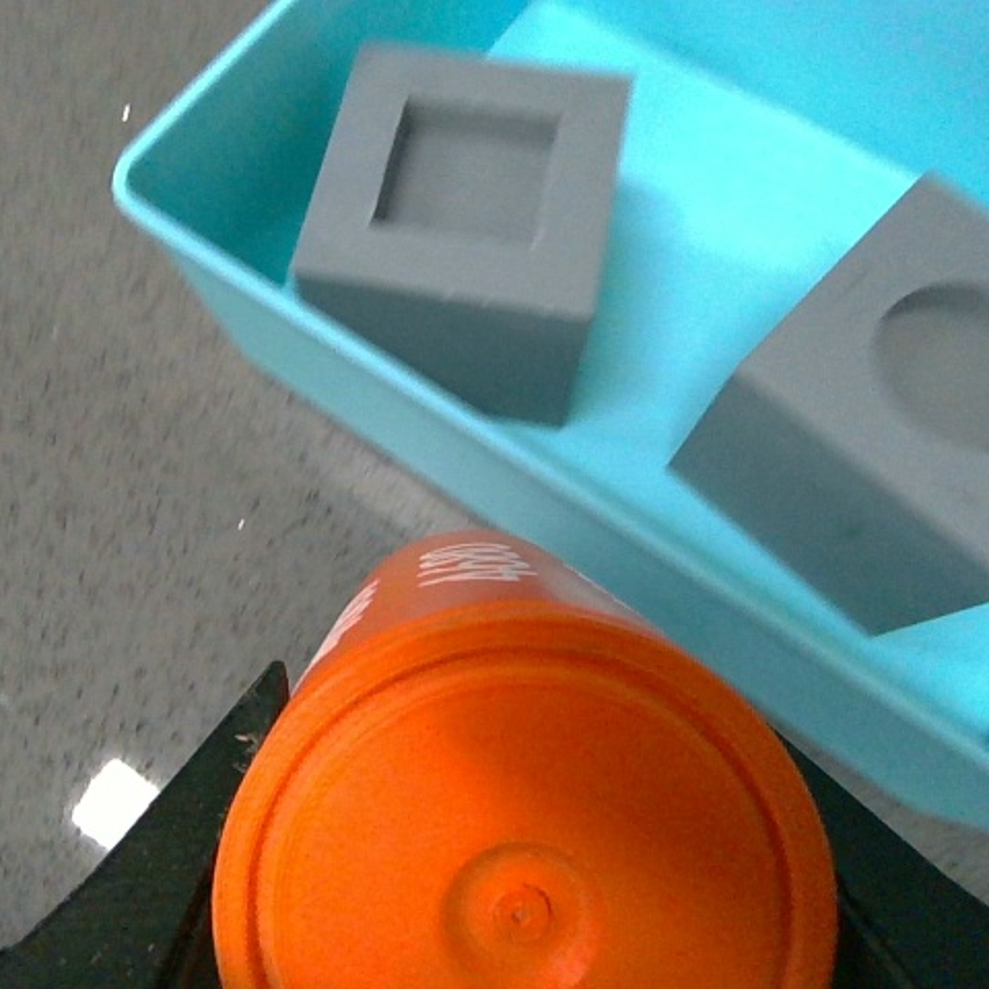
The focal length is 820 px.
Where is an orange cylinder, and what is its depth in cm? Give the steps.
Location: (501, 792)
Opposite edges: (256, 760), (790, 760)
Span in the image = 790 − 256 = 534 px
True span ≈ 4.0 cm
Distance from the camera = focal length × true span ÷ span in the image = 820 × 4.0 ÷ 534 = 6.1 cm
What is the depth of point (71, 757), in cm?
28.2
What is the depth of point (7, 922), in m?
0.266
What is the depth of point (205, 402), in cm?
32.0
